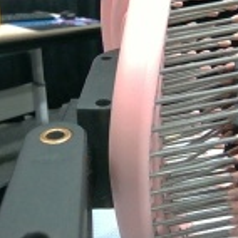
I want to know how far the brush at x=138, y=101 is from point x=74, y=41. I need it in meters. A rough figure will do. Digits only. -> 1.28
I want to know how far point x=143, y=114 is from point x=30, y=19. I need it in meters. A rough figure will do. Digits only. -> 1.60
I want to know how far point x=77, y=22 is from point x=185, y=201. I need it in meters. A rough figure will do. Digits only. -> 1.50
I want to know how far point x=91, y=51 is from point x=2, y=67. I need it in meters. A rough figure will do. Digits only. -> 0.70
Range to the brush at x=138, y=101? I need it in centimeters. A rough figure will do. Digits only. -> 8
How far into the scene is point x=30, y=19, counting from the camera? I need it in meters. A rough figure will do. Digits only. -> 1.58
